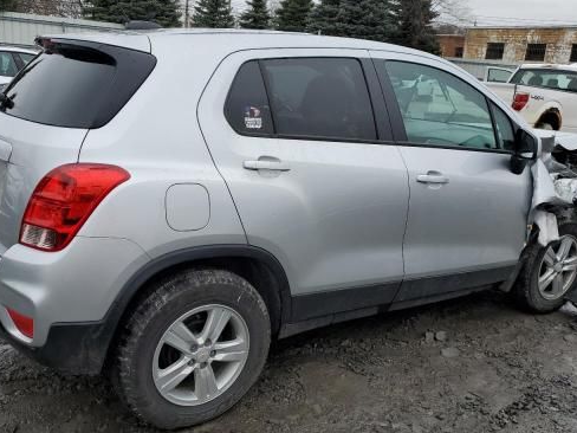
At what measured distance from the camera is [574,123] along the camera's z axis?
12.5 metres

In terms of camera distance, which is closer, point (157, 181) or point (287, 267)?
point (157, 181)

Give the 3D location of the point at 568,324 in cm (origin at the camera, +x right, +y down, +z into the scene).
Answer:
(200, 77, 431)

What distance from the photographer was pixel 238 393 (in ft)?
9.44

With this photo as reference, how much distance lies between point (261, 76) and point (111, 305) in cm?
126

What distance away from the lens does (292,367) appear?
3.41m

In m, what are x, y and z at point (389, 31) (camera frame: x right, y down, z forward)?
(6.00, -11.01, 35.84)

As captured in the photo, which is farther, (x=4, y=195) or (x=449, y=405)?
(x=449, y=405)

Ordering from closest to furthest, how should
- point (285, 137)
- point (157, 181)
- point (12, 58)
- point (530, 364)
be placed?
point (157, 181) < point (285, 137) < point (530, 364) < point (12, 58)

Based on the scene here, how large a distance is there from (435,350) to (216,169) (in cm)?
201

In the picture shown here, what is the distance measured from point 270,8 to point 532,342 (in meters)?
48.1

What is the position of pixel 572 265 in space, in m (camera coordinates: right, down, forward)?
(2.10, 0.36, 4.48)

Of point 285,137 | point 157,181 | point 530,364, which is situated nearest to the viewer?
point 157,181

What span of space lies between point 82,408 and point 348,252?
1.53 m

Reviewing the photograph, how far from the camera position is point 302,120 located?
2919 mm

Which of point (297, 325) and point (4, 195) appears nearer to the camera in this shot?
point (4, 195)

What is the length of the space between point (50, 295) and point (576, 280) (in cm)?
385

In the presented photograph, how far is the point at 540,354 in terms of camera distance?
3813 millimetres

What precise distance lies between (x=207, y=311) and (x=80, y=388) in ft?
3.08

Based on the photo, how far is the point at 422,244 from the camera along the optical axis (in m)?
3.39

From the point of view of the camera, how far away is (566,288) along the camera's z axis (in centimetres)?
448

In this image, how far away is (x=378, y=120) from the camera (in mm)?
3173

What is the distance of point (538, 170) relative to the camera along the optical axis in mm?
3989
